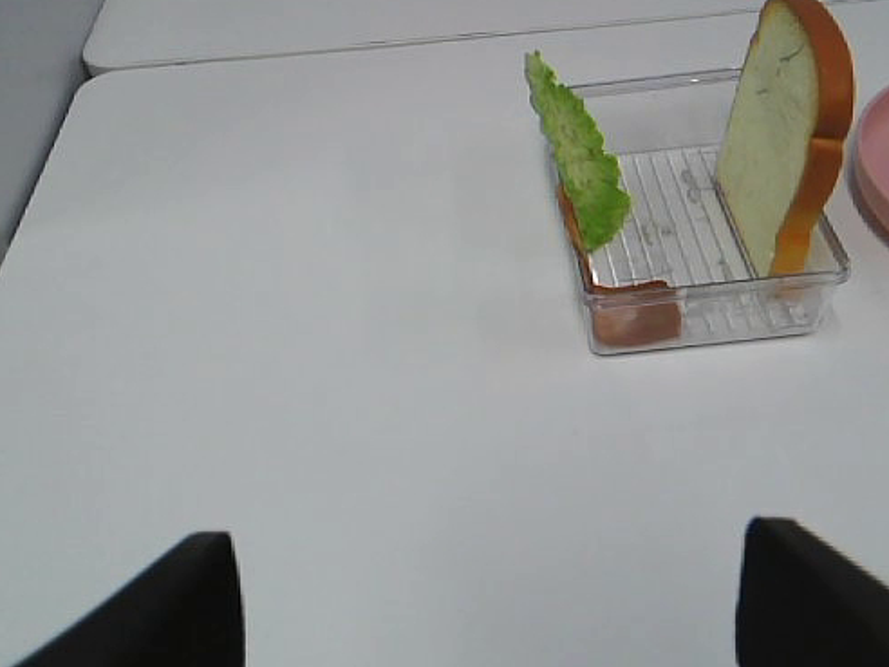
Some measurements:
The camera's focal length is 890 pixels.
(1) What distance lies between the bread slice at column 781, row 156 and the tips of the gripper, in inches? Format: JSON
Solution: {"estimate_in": 15}
